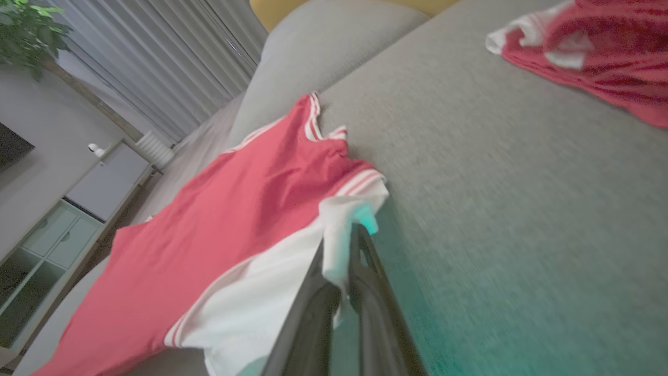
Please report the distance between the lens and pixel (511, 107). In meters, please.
0.168

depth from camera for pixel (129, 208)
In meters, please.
2.710

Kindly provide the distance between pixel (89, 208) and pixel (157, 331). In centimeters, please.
255.2

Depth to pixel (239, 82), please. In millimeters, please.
3550

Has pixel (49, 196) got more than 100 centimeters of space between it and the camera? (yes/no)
yes

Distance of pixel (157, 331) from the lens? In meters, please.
0.194

